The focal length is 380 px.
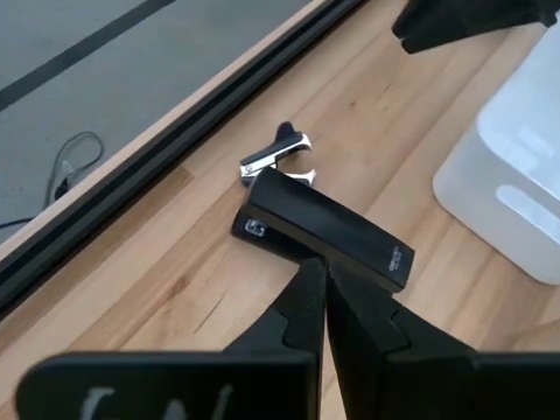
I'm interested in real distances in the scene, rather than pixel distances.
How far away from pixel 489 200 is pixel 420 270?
68 mm

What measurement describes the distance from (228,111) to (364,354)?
26.4cm

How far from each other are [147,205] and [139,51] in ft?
4.653

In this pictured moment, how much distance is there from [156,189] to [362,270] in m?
0.159

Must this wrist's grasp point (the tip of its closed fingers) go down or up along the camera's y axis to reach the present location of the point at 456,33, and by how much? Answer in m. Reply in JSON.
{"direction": "up", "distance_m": 0.126}

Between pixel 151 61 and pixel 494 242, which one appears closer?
pixel 494 242

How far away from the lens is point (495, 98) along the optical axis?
0.787ft

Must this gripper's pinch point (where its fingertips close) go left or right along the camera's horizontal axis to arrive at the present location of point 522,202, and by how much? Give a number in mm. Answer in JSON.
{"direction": "right", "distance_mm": 144}

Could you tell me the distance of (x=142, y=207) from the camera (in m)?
0.275

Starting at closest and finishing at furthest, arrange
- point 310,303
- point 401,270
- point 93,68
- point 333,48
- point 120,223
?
point 310,303, point 401,270, point 120,223, point 333,48, point 93,68

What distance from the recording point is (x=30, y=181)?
3.948ft

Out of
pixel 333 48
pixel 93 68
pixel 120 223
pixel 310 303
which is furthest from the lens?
pixel 93 68

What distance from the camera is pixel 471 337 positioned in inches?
10.00

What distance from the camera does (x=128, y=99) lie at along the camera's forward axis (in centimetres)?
136.8

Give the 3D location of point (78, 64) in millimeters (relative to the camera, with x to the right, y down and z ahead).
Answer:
(-747, -540, 1422)

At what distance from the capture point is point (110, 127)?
131.0 centimetres

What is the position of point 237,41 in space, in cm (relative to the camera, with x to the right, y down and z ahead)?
(-17.1, -68.1, 153.3)

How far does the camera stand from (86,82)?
139.0cm

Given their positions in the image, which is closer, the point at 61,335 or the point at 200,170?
the point at 61,335

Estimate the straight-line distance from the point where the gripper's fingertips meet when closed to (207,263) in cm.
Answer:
16.6

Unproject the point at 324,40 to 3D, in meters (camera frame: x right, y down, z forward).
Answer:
(0.043, -0.162, 0.360)

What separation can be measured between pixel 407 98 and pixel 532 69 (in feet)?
0.320

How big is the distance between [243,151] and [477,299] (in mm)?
207

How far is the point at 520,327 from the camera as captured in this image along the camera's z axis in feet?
0.850

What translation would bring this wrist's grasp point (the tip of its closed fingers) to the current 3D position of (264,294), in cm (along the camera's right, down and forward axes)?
(-2.4, 3.7, 14.7)

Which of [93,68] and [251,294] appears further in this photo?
[93,68]

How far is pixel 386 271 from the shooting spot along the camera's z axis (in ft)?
0.754
